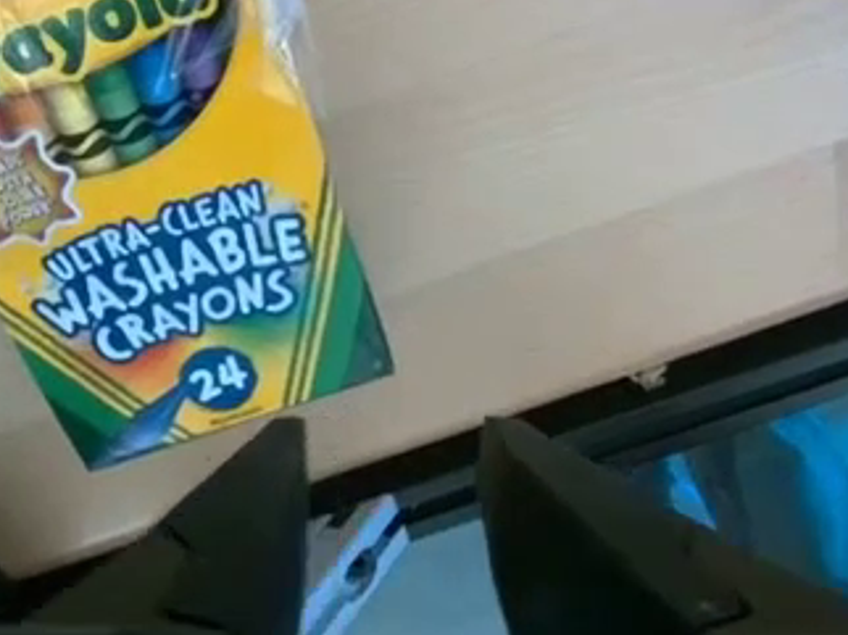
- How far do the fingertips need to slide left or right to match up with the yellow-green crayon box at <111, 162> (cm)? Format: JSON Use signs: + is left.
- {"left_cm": 4.5}
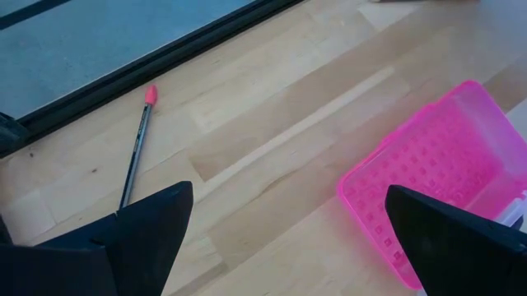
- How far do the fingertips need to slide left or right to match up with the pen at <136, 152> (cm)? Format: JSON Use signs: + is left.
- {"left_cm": 15.7}
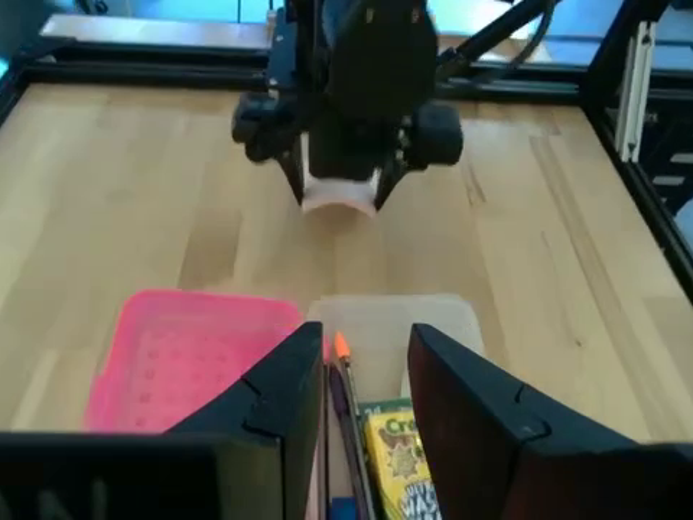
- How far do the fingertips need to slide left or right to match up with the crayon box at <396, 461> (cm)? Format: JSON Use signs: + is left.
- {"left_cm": -3.4}
